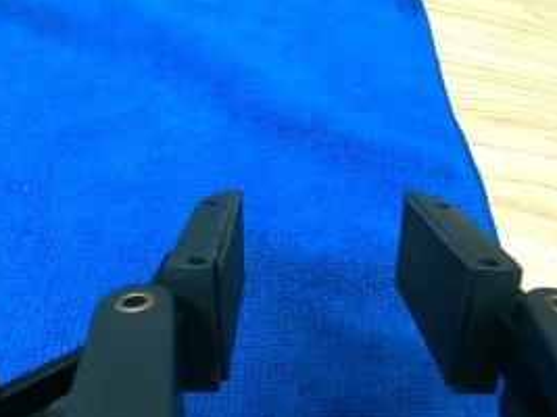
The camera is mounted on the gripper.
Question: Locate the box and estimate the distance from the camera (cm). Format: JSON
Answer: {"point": null, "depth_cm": null}

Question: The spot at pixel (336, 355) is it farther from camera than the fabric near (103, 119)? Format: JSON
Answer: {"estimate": false}

